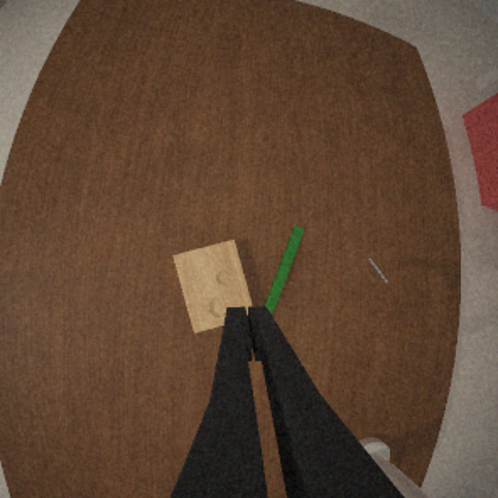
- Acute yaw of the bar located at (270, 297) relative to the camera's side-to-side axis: 68 degrees
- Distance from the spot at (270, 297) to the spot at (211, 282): 7.4cm
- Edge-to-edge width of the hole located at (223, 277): 1.6cm
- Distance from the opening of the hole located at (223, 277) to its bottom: 0.4cm
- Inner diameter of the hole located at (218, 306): 2.3cm
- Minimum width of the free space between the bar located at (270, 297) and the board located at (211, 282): 0.9cm
